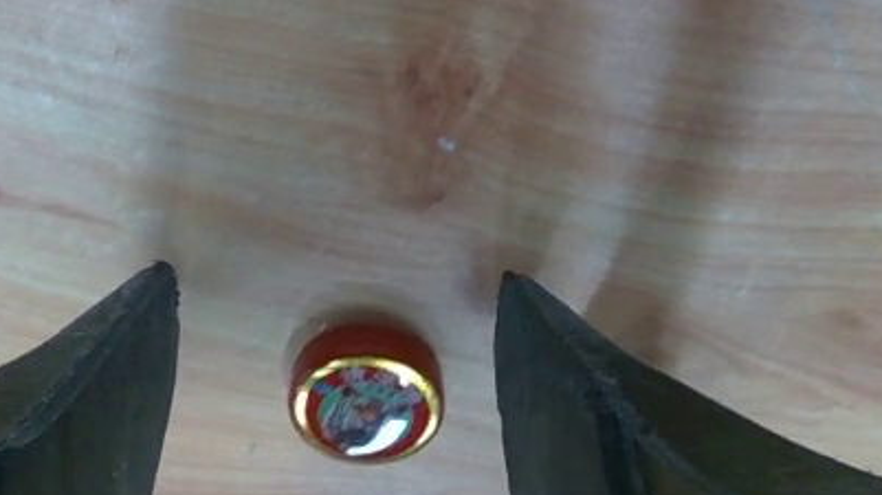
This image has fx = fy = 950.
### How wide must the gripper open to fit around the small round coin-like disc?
approx. 2.4 cm

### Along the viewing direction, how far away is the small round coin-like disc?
approx. 15.0 cm

